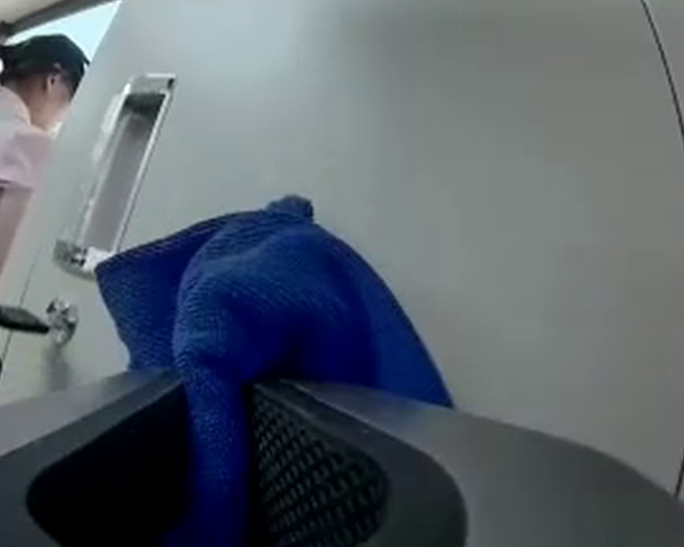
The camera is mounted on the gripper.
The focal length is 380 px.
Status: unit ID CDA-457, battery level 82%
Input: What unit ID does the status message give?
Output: The unit ID is CDA-457.
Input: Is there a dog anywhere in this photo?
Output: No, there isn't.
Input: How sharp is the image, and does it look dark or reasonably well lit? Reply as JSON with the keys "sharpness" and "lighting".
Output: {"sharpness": "somewhat soft", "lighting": "reasonably well lit"}
Input: what is distance of the cloth at <258, 291> to the camera
Output: around 0.103 m
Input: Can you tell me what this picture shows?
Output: A textured blue cloth is held in a dark gripper in front of a pale grey panel with a recessed metal handle and a key in a lock, while a person in a dark cap and a light pink top is partly visible at the left.
